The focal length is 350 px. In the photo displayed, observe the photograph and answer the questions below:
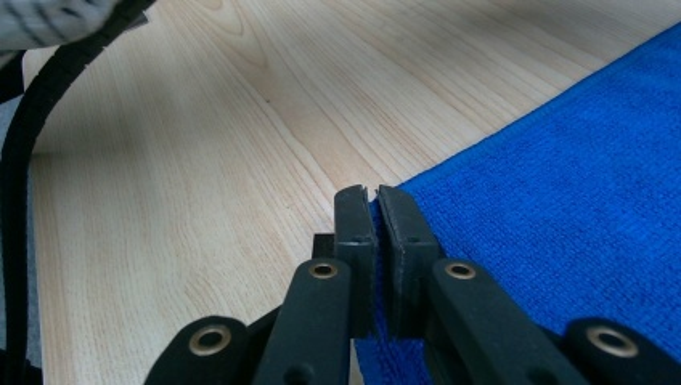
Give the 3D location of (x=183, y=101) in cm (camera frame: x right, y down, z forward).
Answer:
(-8.4, -4.8, 18.6)

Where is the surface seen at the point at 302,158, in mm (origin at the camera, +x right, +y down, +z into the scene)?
(-16, -15, 154)

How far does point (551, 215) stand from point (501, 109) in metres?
0.055

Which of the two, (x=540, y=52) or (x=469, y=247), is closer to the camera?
(x=469, y=247)

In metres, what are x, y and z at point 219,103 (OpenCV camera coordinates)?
(-0.063, -0.046, 0.182)

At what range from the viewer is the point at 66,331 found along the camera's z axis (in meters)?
0.124

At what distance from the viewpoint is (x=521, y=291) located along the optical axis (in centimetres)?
9.3

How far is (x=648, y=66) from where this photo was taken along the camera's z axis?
0.159 metres

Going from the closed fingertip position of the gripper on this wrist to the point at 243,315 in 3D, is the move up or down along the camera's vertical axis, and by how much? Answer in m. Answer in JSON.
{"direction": "down", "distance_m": 0.036}

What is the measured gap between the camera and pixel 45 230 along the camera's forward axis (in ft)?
0.492

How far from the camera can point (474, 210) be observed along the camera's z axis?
12.7 cm

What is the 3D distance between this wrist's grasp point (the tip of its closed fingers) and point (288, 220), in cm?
3.9

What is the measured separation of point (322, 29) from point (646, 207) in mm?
178

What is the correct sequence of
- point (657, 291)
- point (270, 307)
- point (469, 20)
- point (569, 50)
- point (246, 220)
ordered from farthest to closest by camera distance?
point (469, 20), point (569, 50), point (246, 220), point (270, 307), point (657, 291)

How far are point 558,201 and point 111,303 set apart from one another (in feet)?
0.553

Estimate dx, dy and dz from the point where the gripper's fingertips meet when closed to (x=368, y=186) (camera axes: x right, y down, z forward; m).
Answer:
(0.003, -0.009, 0.030)

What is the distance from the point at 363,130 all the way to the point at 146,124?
0.113 metres

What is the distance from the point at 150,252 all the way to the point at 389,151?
0.347 feet

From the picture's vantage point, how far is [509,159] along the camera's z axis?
141mm

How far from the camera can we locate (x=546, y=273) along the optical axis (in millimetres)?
95

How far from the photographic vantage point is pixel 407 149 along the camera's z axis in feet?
0.491

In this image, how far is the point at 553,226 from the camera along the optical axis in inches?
4.26

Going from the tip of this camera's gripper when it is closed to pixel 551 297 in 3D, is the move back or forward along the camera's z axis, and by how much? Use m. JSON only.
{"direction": "back", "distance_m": 0.021}

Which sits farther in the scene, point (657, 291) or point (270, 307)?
point (270, 307)

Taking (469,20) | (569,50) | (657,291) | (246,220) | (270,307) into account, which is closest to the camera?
(657,291)

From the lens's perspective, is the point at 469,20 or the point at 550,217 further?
the point at 469,20

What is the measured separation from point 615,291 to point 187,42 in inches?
9.55
